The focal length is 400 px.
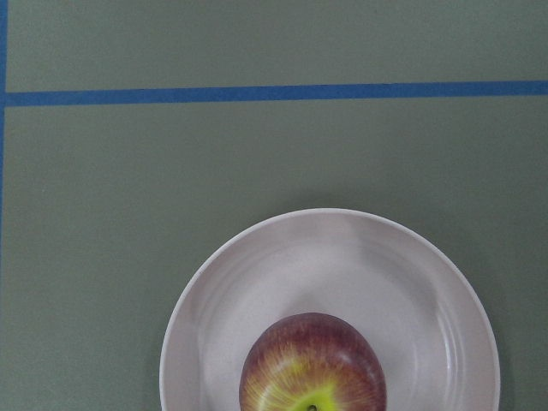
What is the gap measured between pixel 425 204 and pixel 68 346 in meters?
0.259

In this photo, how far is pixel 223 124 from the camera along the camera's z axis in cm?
27.2

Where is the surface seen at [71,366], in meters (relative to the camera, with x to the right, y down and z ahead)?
(-0.137, 0.107, 0.268)

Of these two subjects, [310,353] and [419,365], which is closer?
[310,353]

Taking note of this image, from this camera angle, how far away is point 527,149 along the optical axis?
0.264 meters

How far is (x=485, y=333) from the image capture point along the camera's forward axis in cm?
23.6

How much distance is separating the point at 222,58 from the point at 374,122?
11.3 centimetres

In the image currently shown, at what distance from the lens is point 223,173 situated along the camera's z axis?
27.1cm

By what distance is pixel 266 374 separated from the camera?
193 millimetres

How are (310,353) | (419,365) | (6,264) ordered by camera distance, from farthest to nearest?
(6,264)
(419,365)
(310,353)

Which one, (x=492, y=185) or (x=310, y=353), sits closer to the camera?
(x=310, y=353)

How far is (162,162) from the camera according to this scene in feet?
0.893

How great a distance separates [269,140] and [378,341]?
0.150 m

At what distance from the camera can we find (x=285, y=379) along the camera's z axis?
0.189 m

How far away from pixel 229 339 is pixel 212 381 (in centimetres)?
2.9

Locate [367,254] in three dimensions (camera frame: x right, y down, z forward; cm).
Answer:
(6.0, 3.0, 25.4)

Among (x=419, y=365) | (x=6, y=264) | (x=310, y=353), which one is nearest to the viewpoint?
(x=310, y=353)

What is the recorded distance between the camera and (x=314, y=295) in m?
0.259

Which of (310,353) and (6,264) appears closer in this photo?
(310,353)

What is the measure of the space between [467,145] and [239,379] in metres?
0.216

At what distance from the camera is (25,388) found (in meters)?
0.268

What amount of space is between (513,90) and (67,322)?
34.0 centimetres

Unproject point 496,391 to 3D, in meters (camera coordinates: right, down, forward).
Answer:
(0.131, 0.109, 0.232)
